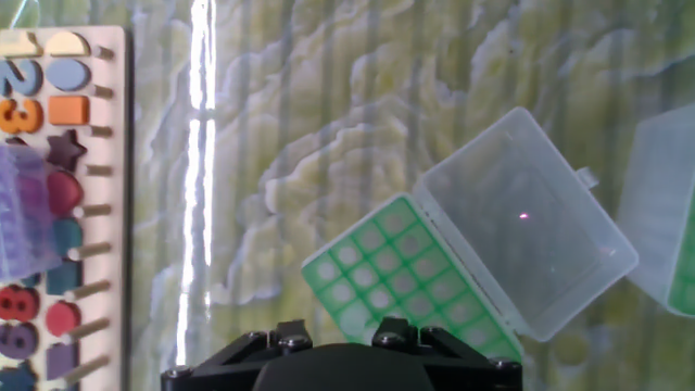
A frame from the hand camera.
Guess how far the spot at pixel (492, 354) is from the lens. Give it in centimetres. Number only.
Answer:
29.5
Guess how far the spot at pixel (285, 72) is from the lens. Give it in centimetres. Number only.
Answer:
45.1
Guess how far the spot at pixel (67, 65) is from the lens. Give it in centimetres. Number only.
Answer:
47.4
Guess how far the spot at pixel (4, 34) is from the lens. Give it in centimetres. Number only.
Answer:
48.2
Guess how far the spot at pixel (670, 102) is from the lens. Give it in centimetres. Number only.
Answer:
39.0
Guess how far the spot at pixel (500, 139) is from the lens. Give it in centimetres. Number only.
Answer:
41.6
